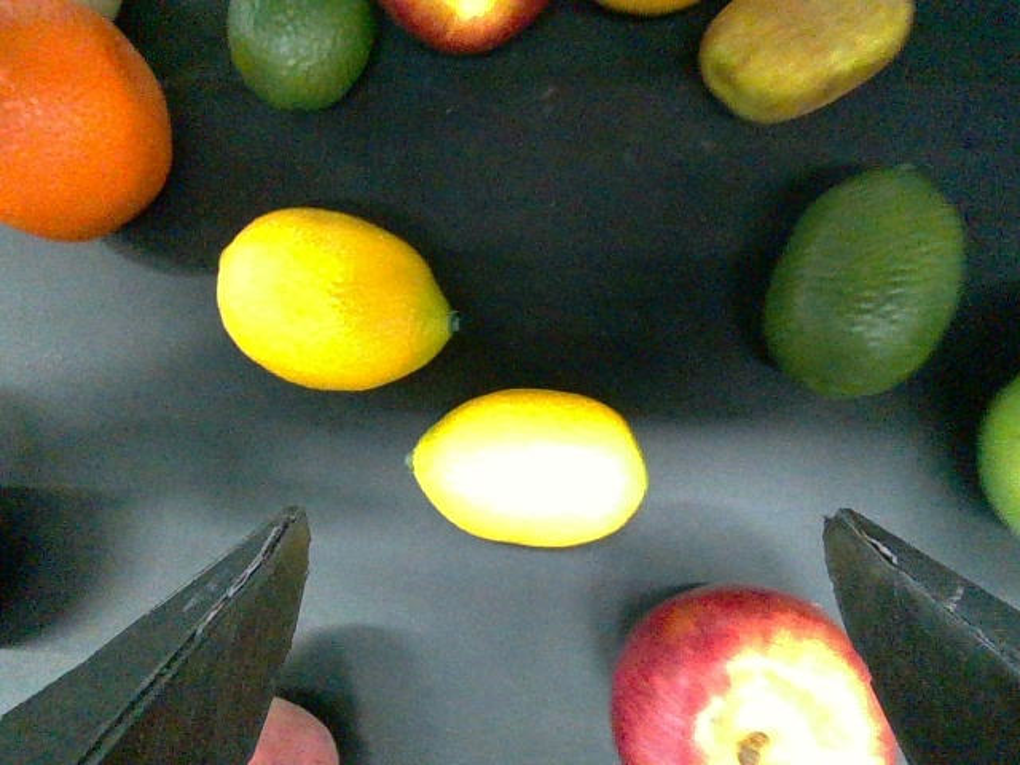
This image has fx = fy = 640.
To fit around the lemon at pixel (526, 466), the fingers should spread 5.4 centimetres.
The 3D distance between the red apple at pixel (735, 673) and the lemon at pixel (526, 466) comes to 8.7 centimetres.
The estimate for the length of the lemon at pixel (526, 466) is 8.2 centimetres.
